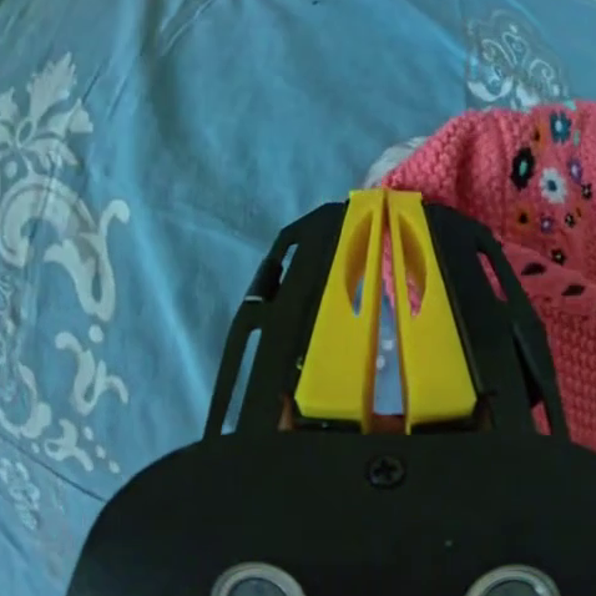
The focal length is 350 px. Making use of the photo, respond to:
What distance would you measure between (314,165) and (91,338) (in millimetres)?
207

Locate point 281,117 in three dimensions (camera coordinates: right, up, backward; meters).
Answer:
(-0.018, 0.134, -0.246)

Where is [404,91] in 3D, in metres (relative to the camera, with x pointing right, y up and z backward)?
(0.083, 0.168, -0.244)

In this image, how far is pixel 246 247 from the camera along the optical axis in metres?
0.241

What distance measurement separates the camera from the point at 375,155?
242 millimetres

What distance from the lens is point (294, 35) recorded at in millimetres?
250

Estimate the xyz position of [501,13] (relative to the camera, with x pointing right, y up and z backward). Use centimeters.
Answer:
(21.0, 30.2, -24.6)

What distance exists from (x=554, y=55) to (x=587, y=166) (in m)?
0.150

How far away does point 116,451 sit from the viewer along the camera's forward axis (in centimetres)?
23.5

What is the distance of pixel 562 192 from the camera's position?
0.215 meters

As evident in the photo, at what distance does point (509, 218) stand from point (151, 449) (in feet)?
0.996

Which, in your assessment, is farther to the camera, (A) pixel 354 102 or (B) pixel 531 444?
(A) pixel 354 102

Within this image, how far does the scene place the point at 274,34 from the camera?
0.823 feet

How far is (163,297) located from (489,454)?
0.225 meters

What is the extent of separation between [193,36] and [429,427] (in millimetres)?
338

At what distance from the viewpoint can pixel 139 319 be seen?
0.240 m

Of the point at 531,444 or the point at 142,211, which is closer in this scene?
the point at 531,444

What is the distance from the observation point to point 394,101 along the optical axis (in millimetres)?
244

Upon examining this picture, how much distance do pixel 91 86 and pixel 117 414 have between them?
26.3 centimetres

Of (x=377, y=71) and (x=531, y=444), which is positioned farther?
(x=377, y=71)

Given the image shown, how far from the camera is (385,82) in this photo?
0.245 metres
